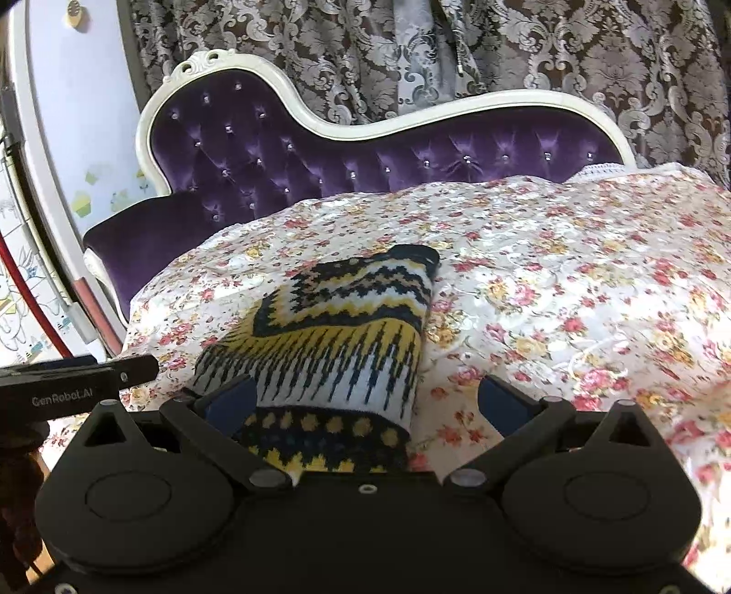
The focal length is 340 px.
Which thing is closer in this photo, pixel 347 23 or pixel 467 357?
pixel 467 357

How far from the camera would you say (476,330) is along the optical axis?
290mm

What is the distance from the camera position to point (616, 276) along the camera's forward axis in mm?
295

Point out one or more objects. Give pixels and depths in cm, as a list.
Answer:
- knit garment (338, 347): 23.8 cm

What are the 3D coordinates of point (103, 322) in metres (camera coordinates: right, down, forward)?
(-0.740, 0.060, 0.732)

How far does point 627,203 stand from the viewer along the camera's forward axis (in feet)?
1.400

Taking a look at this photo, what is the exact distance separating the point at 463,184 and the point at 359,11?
0.467 metres

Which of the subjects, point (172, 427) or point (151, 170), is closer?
point (172, 427)

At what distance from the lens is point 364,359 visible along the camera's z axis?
0.722 ft

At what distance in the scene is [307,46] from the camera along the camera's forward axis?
2.096 ft

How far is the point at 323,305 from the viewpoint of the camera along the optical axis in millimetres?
302

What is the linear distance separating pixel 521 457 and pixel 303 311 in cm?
26.1

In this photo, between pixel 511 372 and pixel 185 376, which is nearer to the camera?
pixel 511 372

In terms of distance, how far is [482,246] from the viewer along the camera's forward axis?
16.34 inches

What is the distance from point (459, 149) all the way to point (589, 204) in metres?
0.308

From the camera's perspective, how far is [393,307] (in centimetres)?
26.8

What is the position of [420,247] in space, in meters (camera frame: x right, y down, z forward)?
(0.057, -0.060, 0.379)

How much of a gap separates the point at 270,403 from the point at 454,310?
188mm
